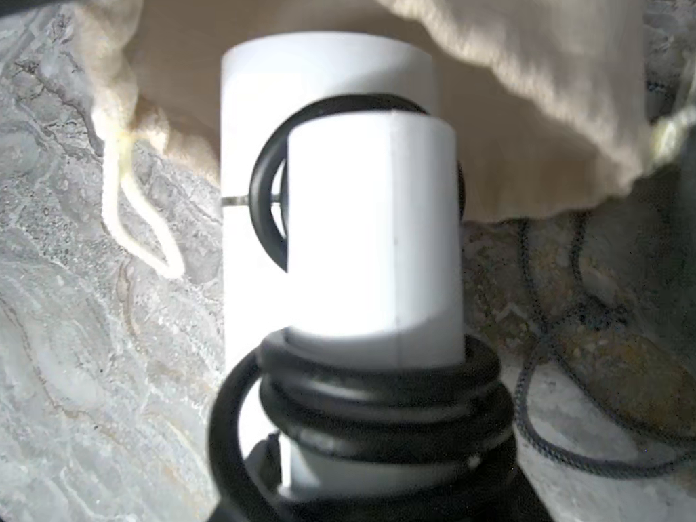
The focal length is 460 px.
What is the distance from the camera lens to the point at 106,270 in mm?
262

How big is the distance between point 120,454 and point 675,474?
0.244m

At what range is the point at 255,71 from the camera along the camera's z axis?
0.094 meters

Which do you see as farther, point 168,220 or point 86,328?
point 86,328

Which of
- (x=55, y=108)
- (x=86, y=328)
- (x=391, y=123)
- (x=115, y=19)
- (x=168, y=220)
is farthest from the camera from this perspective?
(x=55, y=108)

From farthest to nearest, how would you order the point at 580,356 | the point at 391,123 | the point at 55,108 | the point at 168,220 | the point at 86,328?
the point at 55,108
the point at 86,328
the point at 168,220
the point at 580,356
the point at 391,123

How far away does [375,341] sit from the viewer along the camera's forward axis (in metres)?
0.069

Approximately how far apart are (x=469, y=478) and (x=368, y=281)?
1.17 inches

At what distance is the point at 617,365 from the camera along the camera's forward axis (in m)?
0.148

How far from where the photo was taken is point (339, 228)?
0.226 feet

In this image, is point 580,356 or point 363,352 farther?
point 580,356

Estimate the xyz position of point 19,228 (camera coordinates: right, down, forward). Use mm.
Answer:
(-200, -20, 300)

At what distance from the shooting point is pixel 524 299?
0.162 metres

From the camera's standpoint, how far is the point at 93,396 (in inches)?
10.32

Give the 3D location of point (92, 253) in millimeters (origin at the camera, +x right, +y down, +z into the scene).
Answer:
(-140, -6, 269)

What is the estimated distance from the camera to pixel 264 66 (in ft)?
0.303

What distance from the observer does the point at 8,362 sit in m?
0.297

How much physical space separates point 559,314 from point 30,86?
338mm

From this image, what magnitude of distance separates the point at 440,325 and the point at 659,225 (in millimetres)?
116

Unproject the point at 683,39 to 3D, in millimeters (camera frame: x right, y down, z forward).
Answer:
(115, -70, 138)

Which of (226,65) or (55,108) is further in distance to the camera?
(55,108)

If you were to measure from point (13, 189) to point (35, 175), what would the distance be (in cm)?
2.2

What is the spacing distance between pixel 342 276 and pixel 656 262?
0.127 meters
